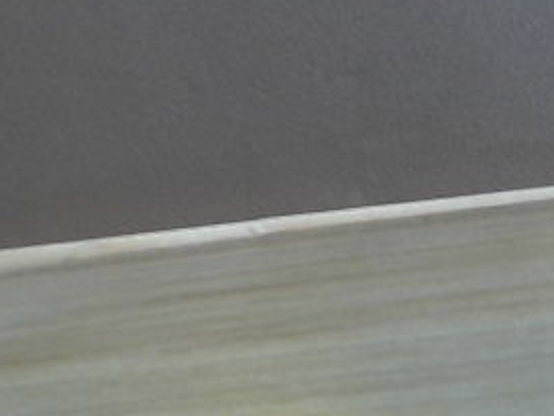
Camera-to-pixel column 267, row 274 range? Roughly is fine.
0.17 m
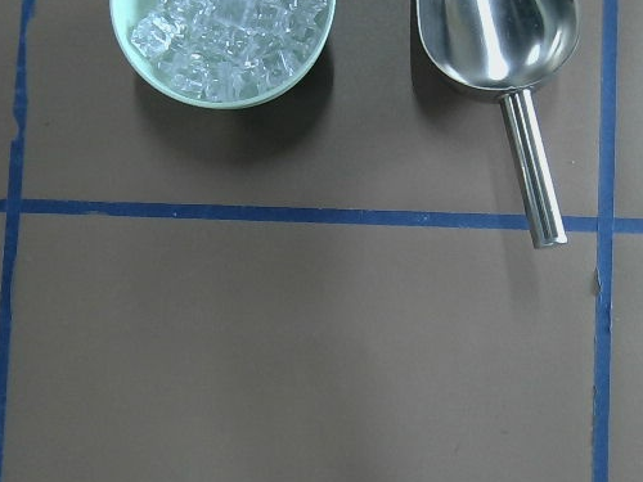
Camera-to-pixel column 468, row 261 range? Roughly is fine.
0.39 m
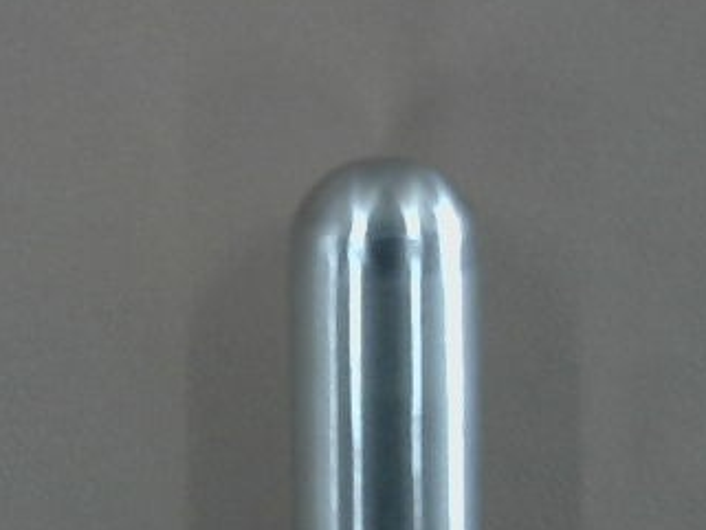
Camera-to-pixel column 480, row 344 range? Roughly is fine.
0.16 m
